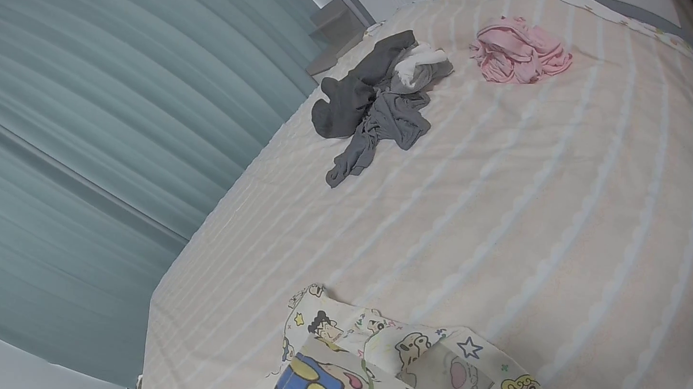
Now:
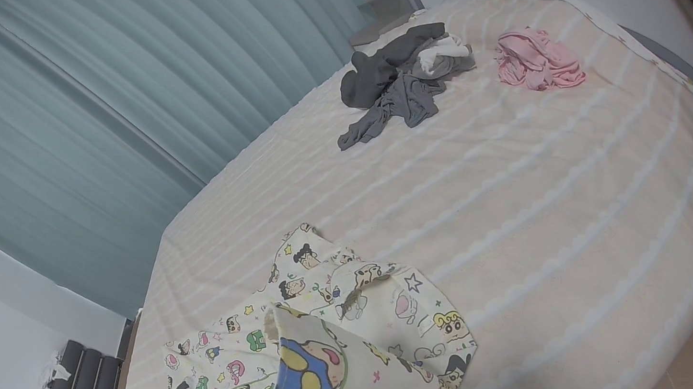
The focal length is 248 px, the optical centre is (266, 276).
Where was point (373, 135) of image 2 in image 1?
[364, 165]
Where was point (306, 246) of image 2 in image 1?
[321, 314]
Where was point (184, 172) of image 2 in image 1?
[162, 230]
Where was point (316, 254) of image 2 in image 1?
[335, 322]
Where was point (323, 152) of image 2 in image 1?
[311, 193]
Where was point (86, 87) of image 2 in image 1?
[50, 156]
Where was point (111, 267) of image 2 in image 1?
[103, 338]
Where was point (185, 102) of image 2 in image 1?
[153, 159]
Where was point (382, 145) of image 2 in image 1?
[378, 175]
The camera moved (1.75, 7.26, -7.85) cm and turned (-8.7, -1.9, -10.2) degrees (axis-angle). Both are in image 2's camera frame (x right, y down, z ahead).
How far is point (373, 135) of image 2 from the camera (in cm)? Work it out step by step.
Same point in image 1: (364, 165)
Lens distortion: too large to triangulate
Estimated depth ≈ 52.9 cm
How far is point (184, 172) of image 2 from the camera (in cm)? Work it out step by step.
Same point in image 1: (162, 230)
Lens distortion: too large to triangulate
Estimated depth ≈ 155.1 cm
